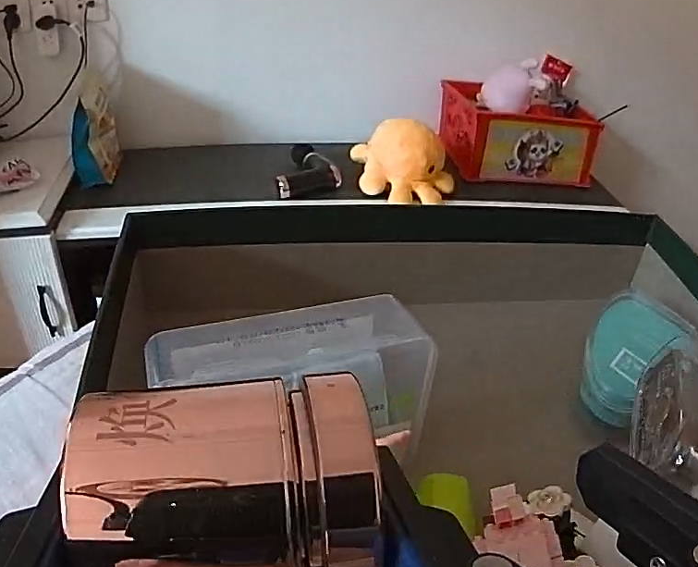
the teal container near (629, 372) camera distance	21.5 centimeters.
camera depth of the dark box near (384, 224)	26.0 centimeters.
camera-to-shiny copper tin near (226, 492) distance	9.0 centimeters.
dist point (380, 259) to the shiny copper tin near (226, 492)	18.7 centimeters.
